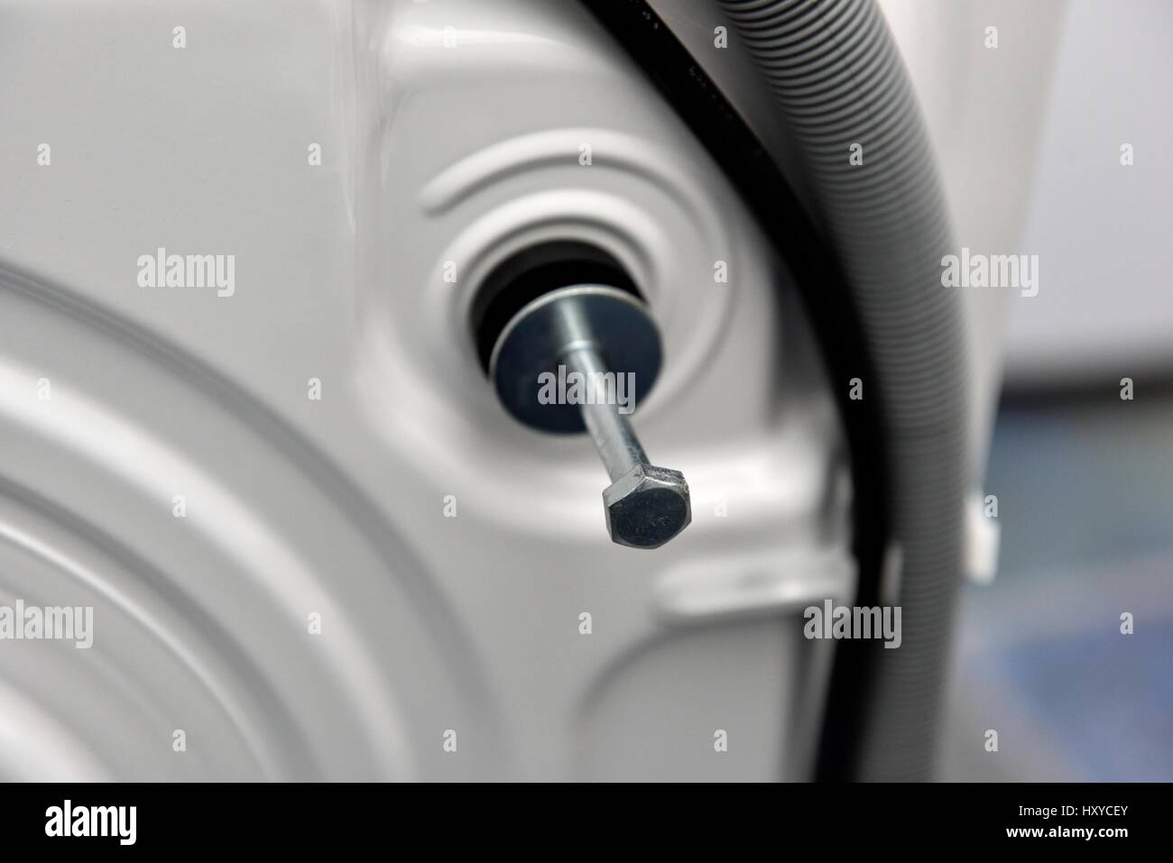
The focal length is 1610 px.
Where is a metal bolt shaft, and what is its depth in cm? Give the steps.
Position in the image: (590, 358)
Edge pixels: (546, 295), (663, 543)
Apparent size = sqrt((663 - 546)^2 + (543 - 295)^2) = 274 px
True size ≈ 5.0 cm
Distance from the camera = focal length * true size / apparent size = 1610 * 5.0 / 274 = 29.4 cm
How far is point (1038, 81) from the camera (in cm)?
31.7
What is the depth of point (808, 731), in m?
0.367
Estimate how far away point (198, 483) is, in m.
0.306
